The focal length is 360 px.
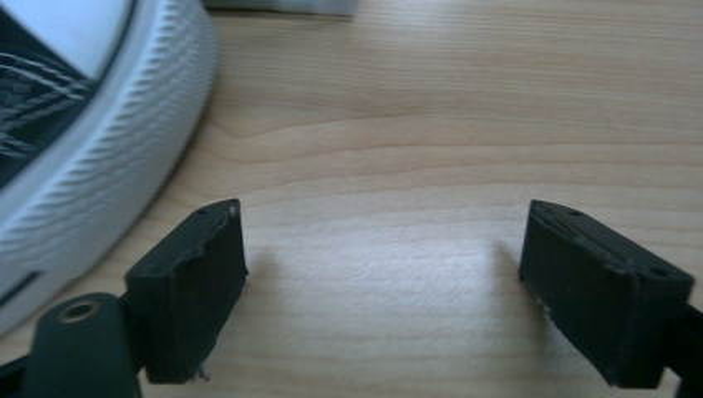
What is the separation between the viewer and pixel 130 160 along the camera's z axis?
0.330 ft

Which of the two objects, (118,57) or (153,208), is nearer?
(118,57)

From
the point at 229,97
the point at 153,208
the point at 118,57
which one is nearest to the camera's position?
the point at 118,57

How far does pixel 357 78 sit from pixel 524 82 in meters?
0.064

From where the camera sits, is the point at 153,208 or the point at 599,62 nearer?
the point at 153,208

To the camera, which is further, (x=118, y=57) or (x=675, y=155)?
(x=675, y=155)

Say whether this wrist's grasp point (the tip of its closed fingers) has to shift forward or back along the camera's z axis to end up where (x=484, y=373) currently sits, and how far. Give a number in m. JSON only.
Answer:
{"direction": "back", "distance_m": 0.022}

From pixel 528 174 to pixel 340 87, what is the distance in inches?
2.92

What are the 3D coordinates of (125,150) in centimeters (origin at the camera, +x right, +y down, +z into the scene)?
(-6.2, -1.3, 9.8)

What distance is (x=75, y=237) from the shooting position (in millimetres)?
97

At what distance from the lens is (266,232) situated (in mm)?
111

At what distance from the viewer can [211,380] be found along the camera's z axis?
9.3 centimetres

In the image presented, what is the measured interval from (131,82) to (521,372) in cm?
12.7

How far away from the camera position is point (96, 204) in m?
0.098

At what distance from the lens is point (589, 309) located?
0.066 meters

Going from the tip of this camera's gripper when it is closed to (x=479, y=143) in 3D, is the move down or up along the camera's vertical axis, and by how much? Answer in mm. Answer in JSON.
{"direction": "up", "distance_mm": 26}

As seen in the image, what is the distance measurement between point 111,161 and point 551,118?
0.462 feet

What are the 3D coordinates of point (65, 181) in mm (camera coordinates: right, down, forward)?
(-72, -4, 90)

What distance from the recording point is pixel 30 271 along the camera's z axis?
91mm

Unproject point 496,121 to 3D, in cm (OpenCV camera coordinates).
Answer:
(5.2, -2.7, 12.8)

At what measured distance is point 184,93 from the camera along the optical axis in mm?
112

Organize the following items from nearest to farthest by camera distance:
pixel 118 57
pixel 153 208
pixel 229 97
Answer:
pixel 118 57 → pixel 153 208 → pixel 229 97

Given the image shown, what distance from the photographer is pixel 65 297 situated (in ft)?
0.344

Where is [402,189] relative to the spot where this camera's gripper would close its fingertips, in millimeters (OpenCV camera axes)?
(8, -9, 5)

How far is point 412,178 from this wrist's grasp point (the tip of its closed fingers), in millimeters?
19

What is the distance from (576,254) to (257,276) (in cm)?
8.1

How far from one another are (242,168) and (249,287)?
0.041m
